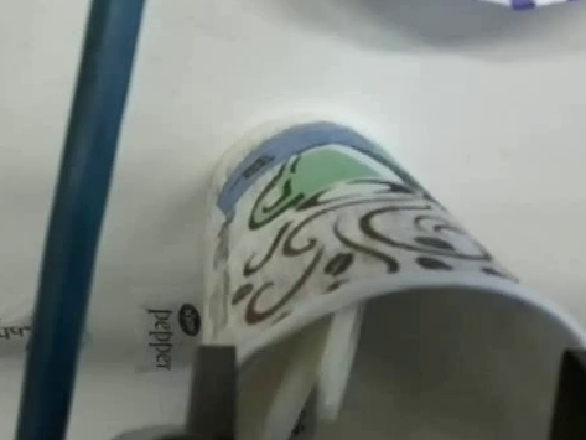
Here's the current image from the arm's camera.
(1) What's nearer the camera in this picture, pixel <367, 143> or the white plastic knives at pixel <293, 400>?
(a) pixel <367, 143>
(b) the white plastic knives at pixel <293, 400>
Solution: (b) the white plastic knives at pixel <293, 400>
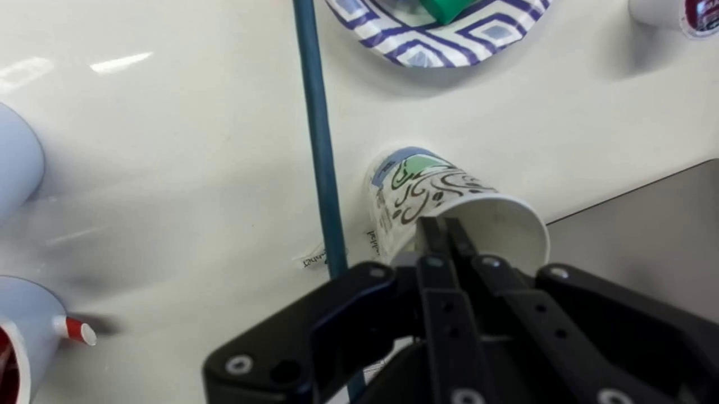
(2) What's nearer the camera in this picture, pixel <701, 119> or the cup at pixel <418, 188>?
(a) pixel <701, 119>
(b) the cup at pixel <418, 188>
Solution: (b) the cup at pixel <418, 188>
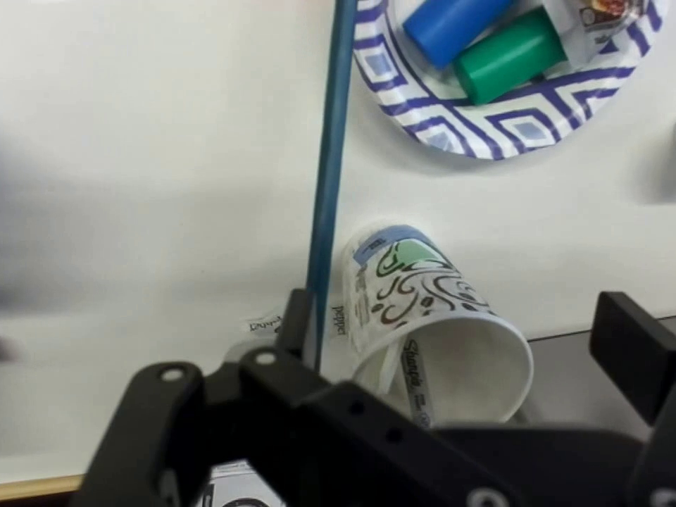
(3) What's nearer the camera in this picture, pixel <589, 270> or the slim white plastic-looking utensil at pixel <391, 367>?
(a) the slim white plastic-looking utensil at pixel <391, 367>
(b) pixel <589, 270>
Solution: (a) the slim white plastic-looking utensil at pixel <391, 367>
